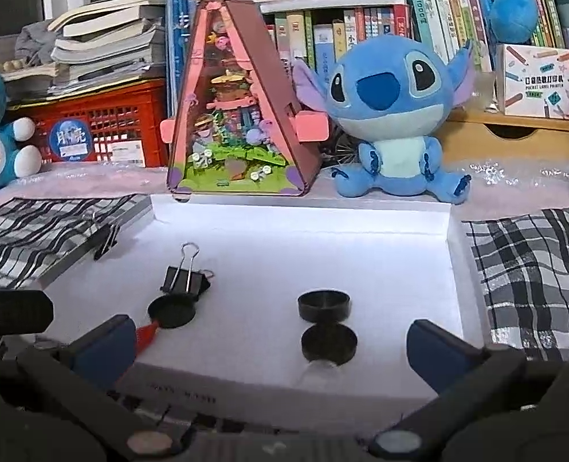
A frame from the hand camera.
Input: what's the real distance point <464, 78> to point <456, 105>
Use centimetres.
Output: About 4.0 cm apart.
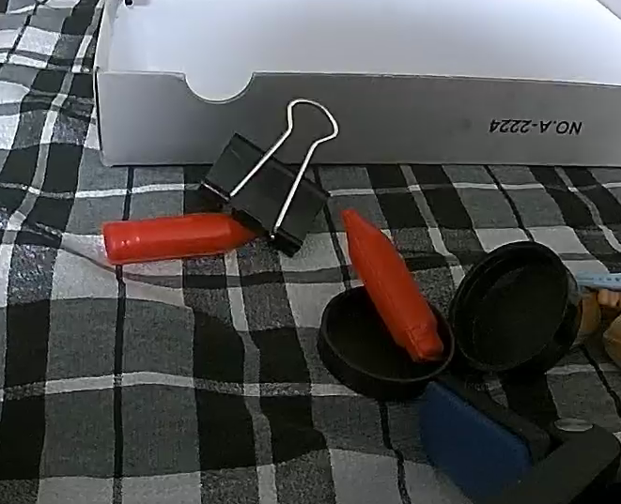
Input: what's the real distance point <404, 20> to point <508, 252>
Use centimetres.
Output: About 19.9 cm apart.
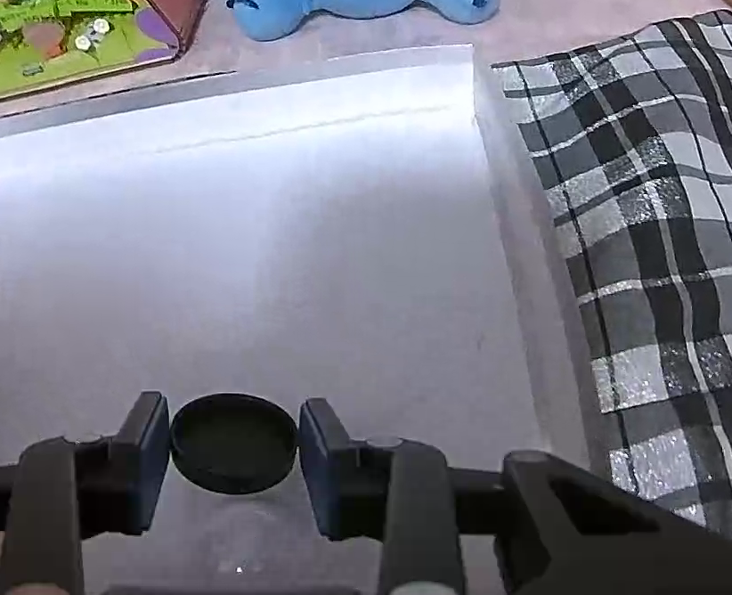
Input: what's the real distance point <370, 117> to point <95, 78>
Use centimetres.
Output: About 19.9 cm apart.
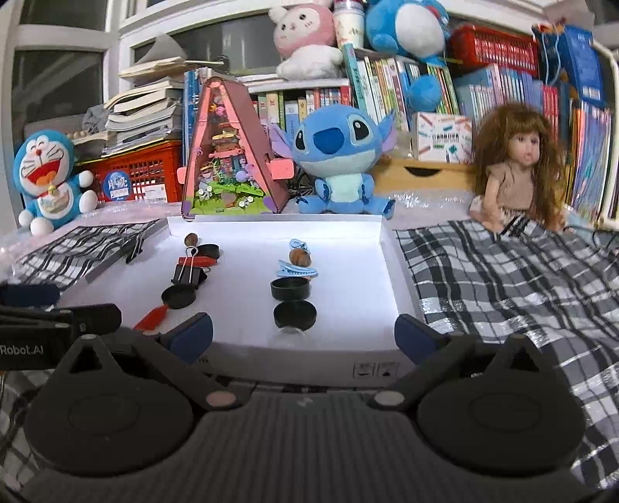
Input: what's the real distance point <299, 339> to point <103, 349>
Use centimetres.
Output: About 15.2 cm apart.
